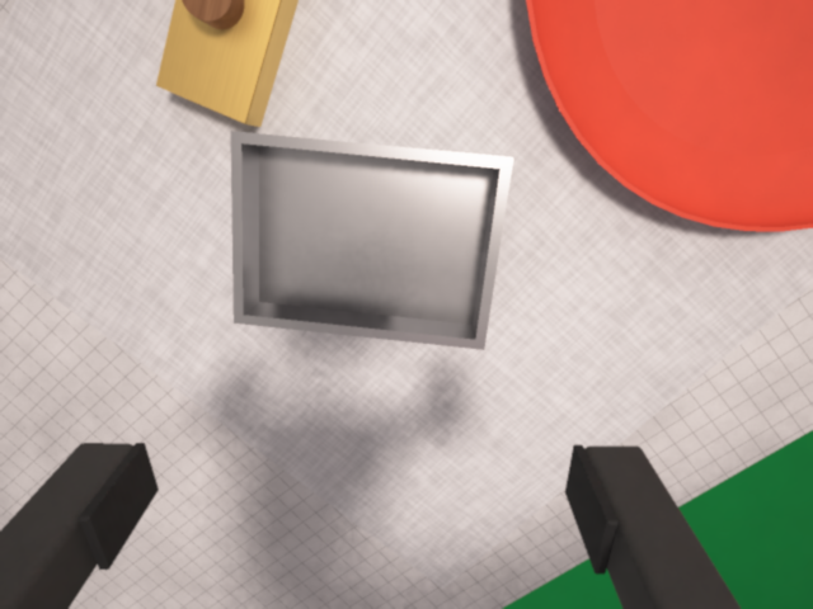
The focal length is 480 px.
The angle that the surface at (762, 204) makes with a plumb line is 60°.
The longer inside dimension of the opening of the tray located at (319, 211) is 5.3 inches.
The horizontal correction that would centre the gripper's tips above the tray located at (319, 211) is 1.3 inches.
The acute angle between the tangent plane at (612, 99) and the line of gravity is 71°.
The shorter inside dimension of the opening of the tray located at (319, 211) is 3.7 inches.
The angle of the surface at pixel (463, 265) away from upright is 90°.
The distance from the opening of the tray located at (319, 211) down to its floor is 1.0 inches.
